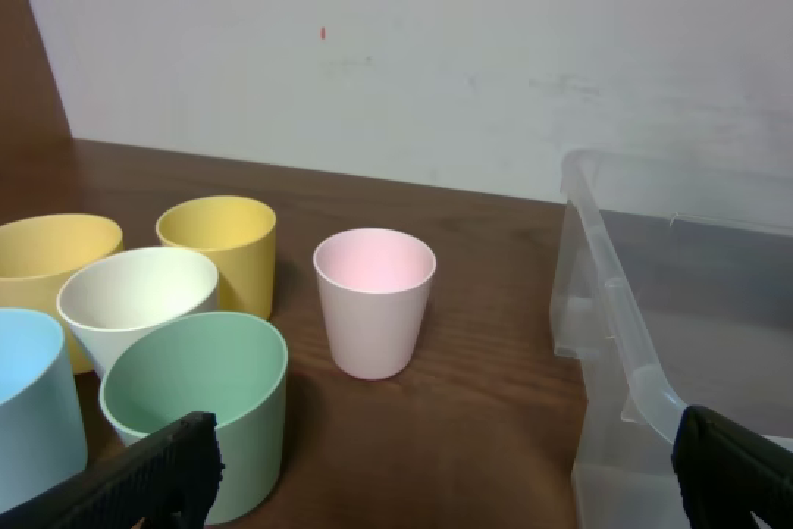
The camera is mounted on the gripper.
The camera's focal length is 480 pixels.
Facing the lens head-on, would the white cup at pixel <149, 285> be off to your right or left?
right
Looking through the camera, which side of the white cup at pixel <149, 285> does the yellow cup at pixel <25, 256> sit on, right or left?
left
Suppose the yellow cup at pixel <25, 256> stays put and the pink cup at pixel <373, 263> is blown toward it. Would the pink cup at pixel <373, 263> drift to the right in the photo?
no
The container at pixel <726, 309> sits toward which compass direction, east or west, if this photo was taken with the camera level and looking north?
east
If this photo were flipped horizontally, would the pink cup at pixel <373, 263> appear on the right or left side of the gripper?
right
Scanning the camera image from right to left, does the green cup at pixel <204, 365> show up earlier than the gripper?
no
